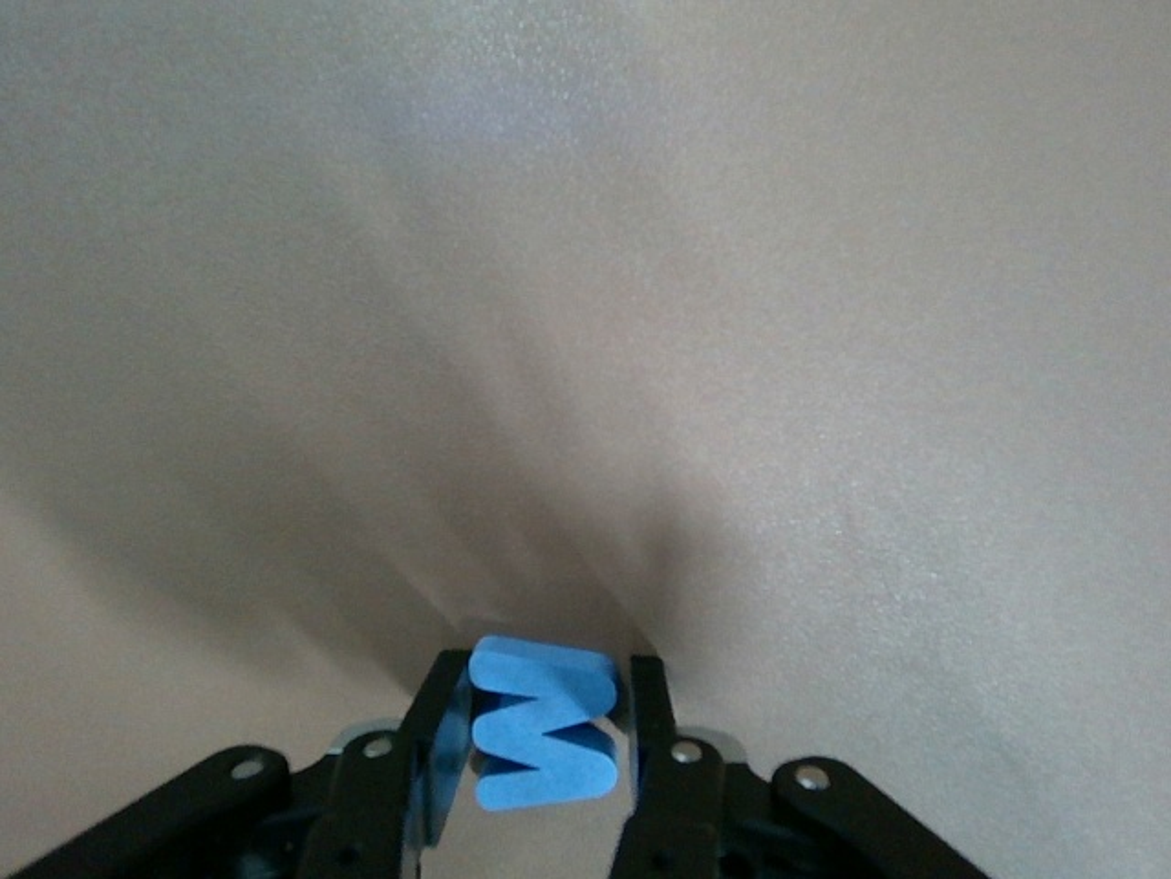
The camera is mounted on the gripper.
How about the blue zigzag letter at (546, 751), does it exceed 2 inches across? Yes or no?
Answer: no
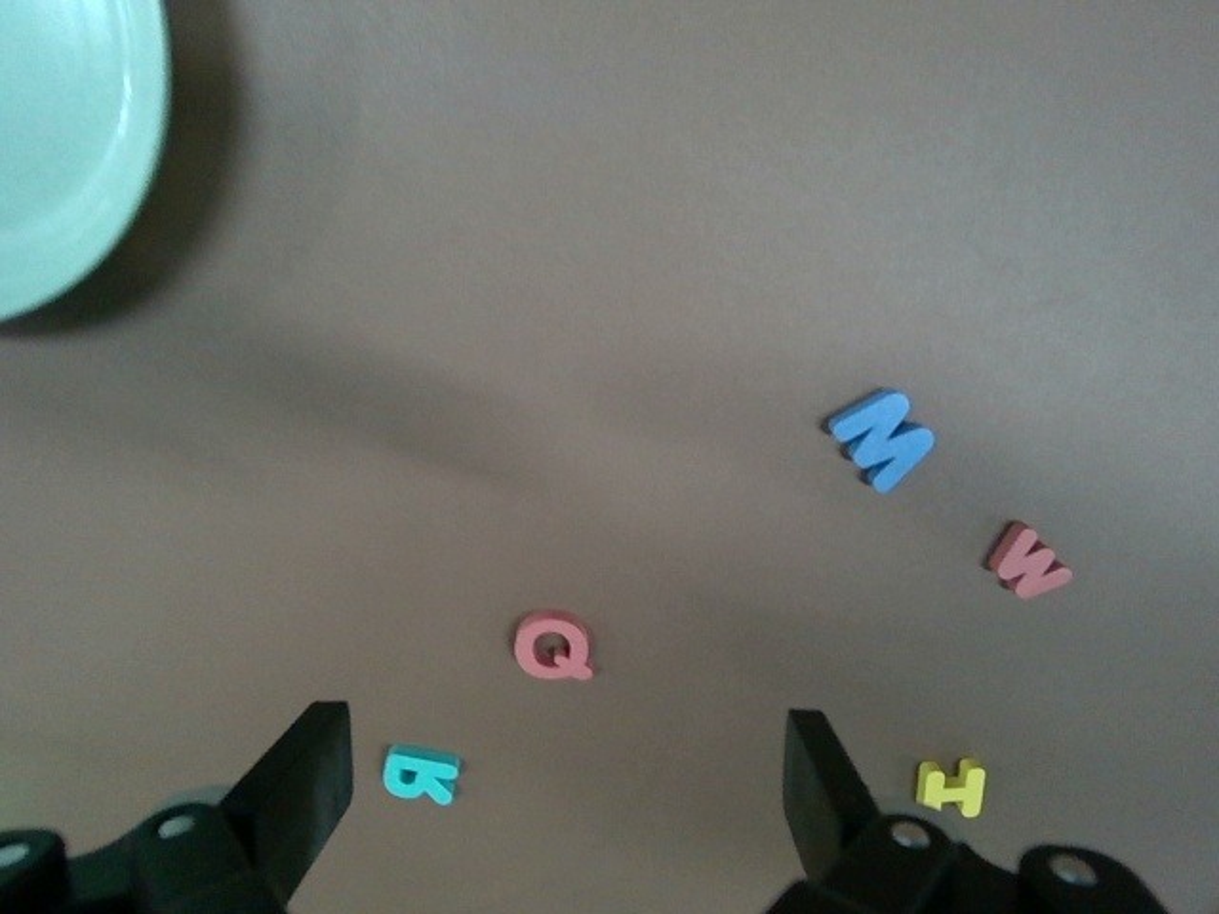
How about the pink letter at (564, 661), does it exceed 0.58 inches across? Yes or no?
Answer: yes
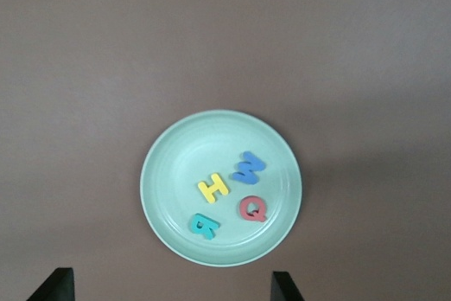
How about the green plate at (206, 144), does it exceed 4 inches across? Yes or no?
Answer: yes
